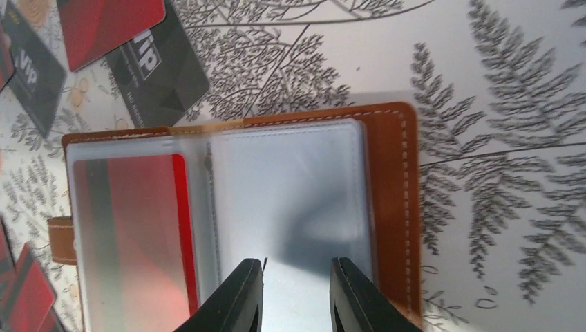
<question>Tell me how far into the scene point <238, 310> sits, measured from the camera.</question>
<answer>Maybe 6.7 centimetres.</answer>
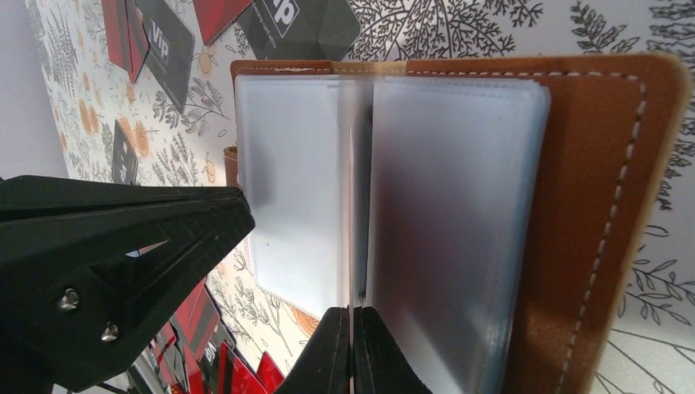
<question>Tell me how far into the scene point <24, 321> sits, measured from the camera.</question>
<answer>Maybe 10.2 centimetres.</answer>
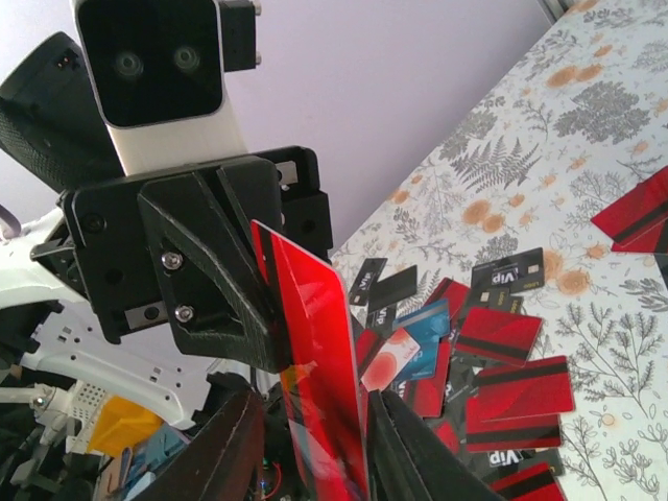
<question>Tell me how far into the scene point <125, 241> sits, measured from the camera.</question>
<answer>Maybe 15.8 centimetres.</answer>
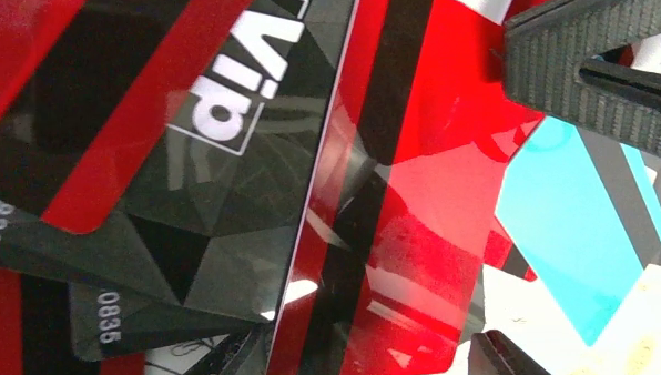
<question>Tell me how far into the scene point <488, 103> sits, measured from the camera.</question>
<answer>Maybe 11.0 centimetres.</answer>
